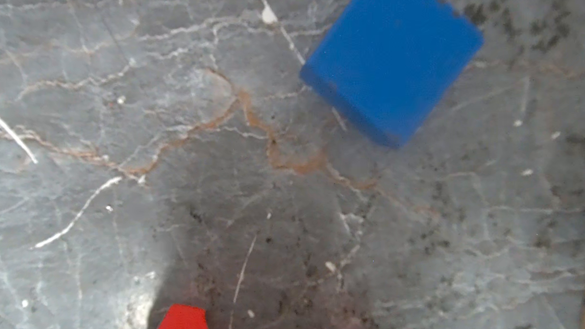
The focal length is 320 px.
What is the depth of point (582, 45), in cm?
8.6
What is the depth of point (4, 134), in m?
0.09
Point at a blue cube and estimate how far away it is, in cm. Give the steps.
Pixel: (399, 44)
Edge pixels: (341, 14), (443, 93)
Span in pixels = √((443 - 341)² + (93 - 14)²) = 129 px
True span ≈ 2.9 cm
Depth = focal length · true span / span in pixels = 320 · 2.9 / 129 = 7.2 cm
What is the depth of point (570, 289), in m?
0.09
